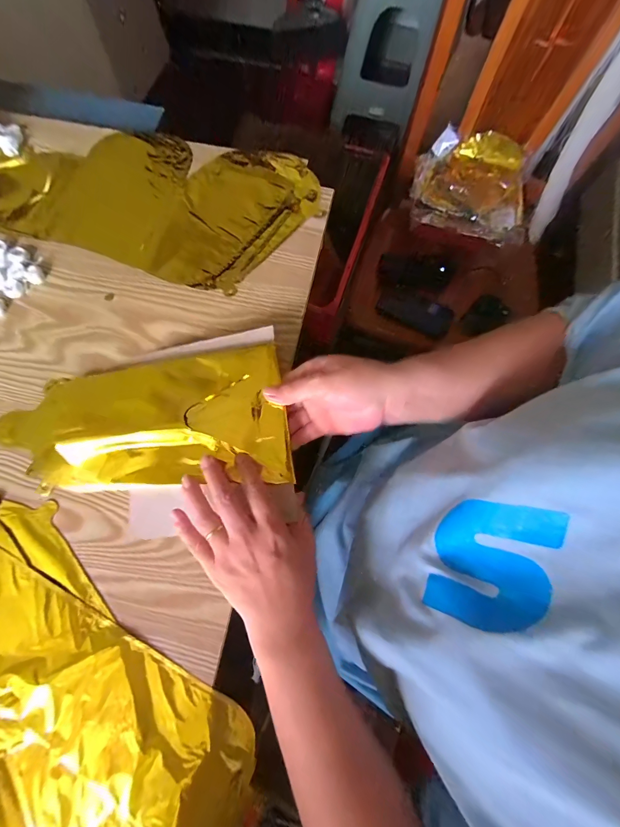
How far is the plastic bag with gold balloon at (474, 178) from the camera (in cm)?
70.8
